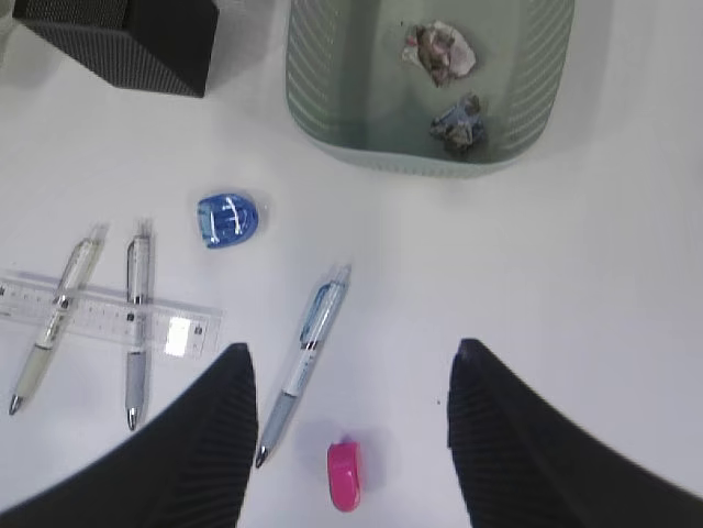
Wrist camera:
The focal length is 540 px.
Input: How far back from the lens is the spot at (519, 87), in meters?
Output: In this image, the depth of the spot at (519, 87) is roughly 0.369 meters.
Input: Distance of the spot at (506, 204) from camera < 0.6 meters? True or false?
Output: true
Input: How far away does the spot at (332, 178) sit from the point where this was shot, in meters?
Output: The depth of the spot at (332, 178) is 0.391 meters.
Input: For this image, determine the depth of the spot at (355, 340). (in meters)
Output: The distance from the camera to the spot at (355, 340) is 0.378 meters.
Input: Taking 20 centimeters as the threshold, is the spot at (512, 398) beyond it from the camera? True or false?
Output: false
